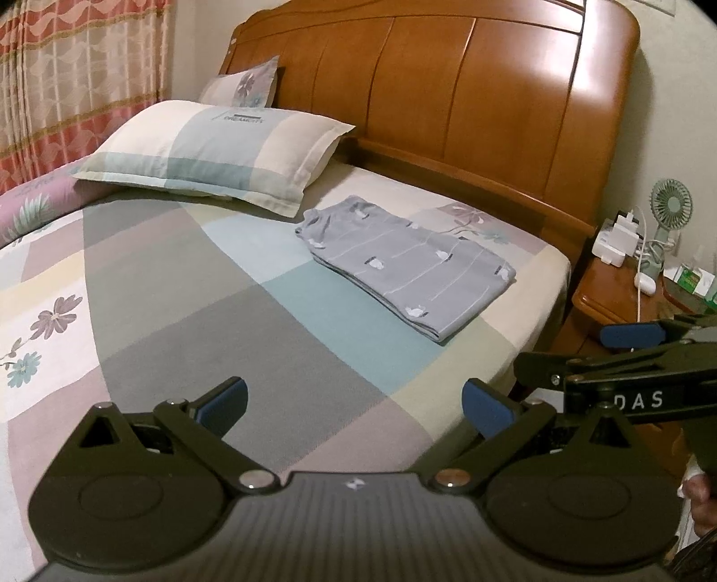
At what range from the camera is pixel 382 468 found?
259mm

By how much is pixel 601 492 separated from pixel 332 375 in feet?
0.974

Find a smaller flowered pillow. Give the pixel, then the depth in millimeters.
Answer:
(244, 85), 1034 millimeters

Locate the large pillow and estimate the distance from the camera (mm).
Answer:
[215,150], 603 mm

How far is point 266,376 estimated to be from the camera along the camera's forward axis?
0.323 meters

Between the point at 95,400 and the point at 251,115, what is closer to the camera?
the point at 95,400

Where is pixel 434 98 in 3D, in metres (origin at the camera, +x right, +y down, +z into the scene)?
(0.188, -0.480, 0.669)

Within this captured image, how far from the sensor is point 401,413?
0.989 ft

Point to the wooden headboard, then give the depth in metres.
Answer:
(448, 90), 0.636 metres

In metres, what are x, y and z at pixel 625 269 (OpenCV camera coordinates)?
(0.524, -0.063, 0.489)

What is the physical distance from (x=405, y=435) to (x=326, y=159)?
0.646m

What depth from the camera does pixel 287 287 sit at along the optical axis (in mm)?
441

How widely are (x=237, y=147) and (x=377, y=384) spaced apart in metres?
0.548

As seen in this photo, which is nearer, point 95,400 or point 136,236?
point 95,400

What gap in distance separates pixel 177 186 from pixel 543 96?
79.5cm

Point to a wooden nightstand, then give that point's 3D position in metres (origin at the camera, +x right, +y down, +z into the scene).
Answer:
(623, 296), at (0.448, -0.009, 0.425)

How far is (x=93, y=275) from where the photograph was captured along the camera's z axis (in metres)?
0.442

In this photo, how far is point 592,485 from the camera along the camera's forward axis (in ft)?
0.157

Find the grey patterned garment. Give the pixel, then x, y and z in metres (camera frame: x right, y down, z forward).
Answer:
(406, 264), at (0.071, -0.052, 0.466)

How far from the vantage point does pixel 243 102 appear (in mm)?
1046

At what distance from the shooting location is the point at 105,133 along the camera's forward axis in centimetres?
163.4

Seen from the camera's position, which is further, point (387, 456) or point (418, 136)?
point (418, 136)

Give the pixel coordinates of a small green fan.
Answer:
(671,208)
